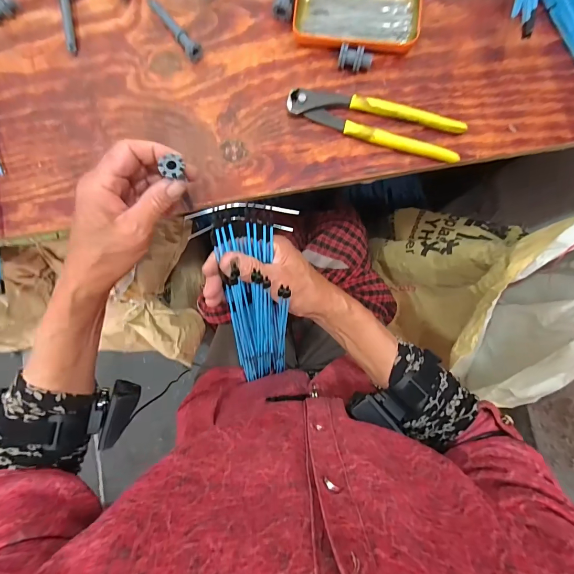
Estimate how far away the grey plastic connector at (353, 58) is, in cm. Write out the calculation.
Edge pixels: (337, 58), (373, 58)
Actual span across the view ≈ 4.1 cm
Apparent span = 373 - 337 = 36 px
Focal length ≈ 320 px
Distance from the camera = focal length × actual span / apparent span = 320 × 4.1 / 36 = 36.4 cm
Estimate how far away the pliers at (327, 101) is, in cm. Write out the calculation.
Edge pixels: (286, 106), (458, 153)
Actual span across the view ≈ 20.6 cm
Apparent span = √((458 - 286)² + (153 - 106)²) = 178 px
Distance from the camera = focal length × actual span / apparent span = 320 × 20.6 / 178 = 37.0 cm
